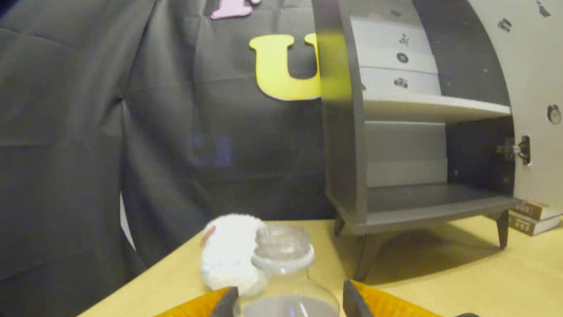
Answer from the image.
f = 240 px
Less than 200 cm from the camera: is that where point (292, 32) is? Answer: yes
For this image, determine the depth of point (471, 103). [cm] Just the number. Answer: 31.4
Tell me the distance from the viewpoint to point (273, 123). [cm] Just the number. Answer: 78.9
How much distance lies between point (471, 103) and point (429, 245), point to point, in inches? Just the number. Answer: 14.8
